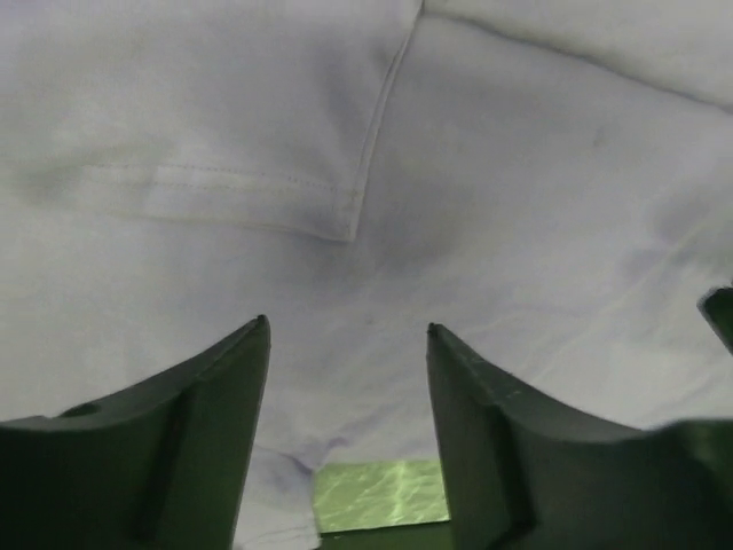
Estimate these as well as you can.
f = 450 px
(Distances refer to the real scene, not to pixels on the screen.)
[INFO] the spot at pixel x=562, y=59 to the spot at pixel x=167, y=114 dist: 0.151 m.
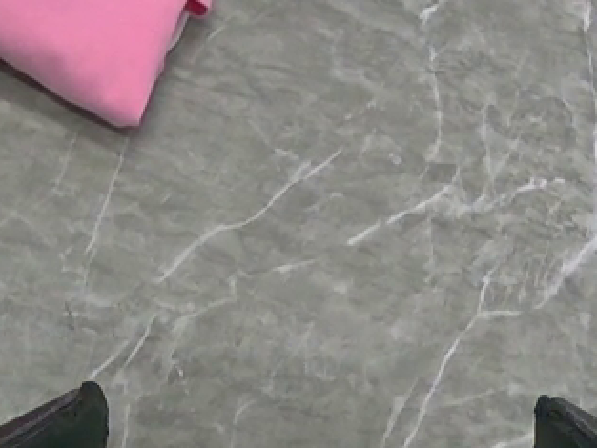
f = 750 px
[INFO] the spot at pixel x=571, y=336 to the spot at pixel x=439, y=63 dist: 0.188 m.
